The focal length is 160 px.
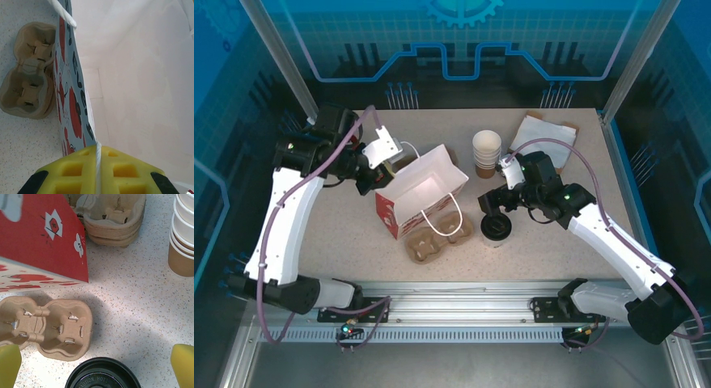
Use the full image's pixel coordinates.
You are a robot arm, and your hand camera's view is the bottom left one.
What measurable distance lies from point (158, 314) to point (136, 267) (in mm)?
105

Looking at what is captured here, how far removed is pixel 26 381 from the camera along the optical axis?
0.995 ft

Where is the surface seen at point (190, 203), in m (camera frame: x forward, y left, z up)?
(0.162, -0.092, 0.087)

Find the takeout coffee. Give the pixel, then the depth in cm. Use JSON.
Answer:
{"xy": [102, 375], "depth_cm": 16.8}

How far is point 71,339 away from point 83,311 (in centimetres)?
6.1

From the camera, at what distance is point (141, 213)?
271 millimetres

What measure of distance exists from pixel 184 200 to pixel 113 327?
0.219 meters

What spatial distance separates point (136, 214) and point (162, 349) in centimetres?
23.0

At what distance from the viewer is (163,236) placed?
1.138 ft

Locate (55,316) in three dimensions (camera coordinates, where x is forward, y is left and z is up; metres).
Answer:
(0.317, 0.082, -0.050)

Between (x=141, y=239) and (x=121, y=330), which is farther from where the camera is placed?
(x=141, y=239)

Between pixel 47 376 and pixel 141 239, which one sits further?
pixel 141 239

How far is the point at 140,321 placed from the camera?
11.66 inches

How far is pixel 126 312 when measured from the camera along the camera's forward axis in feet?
1.009

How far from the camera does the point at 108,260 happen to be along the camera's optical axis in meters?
0.356

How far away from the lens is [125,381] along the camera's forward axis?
164 mm

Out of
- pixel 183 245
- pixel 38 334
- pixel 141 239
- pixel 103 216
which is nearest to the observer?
pixel 183 245

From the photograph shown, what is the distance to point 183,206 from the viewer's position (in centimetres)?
16.9
